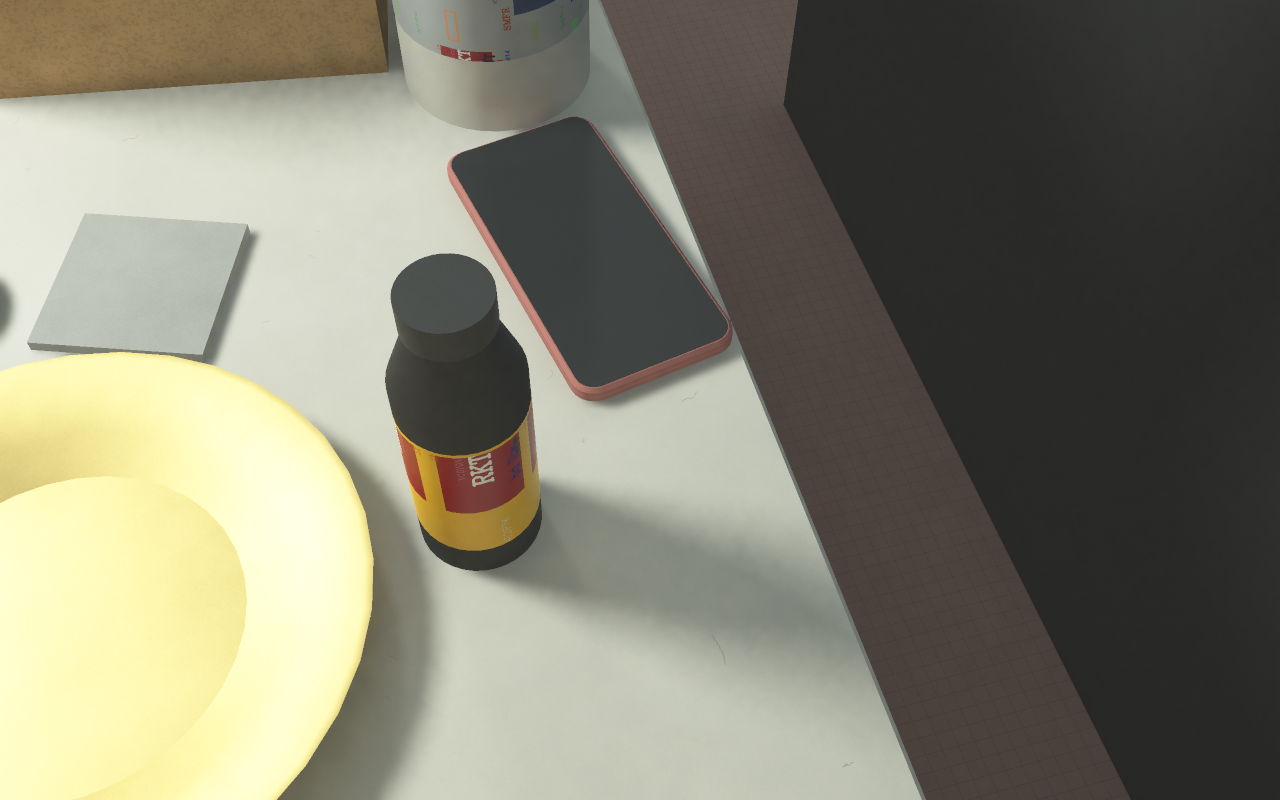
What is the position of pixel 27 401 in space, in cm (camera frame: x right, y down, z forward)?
(-22.7, 0.1, 47.4)

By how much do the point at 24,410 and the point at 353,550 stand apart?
143 mm

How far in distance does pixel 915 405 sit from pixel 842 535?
16.9cm

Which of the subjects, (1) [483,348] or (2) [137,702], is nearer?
(1) [483,348]

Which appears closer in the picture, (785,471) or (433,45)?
(785,471)

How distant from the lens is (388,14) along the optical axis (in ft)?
2.071

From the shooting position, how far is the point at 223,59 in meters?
0.589

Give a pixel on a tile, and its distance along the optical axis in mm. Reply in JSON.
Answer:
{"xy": [141, 287], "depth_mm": 521}

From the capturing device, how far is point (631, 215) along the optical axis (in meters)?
0.544

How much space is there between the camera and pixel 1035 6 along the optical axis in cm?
91.6

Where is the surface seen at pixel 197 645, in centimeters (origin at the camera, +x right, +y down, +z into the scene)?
(-14.9, 8.3, 43.1)

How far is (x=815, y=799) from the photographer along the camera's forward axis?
0.408 metres

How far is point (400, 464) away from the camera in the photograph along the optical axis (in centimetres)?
47.9

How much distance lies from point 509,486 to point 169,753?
0.451 ft

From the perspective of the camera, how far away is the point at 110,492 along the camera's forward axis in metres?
0.465

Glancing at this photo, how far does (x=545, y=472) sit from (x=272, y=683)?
0.404 ft

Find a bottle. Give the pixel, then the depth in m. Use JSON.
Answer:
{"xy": [463, 414], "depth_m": 0.379}

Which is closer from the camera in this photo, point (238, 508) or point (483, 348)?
point (483, 348)

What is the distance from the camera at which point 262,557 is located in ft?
1.468
